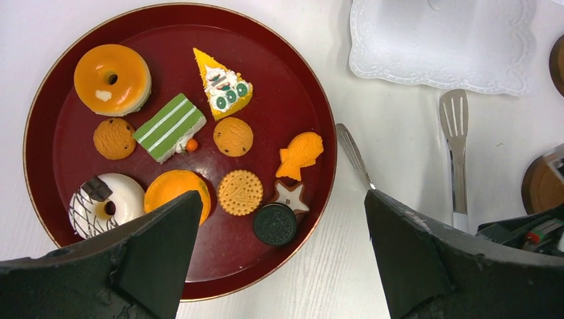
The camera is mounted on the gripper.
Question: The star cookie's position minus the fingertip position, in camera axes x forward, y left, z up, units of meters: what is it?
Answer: 0.157, -0.006, -0.020

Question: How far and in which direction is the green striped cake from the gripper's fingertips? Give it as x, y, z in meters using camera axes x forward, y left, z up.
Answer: 0.129, 0.111, 0.050

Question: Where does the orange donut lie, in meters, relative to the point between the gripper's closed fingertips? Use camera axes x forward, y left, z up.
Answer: 0.132, 0.170, 0.099

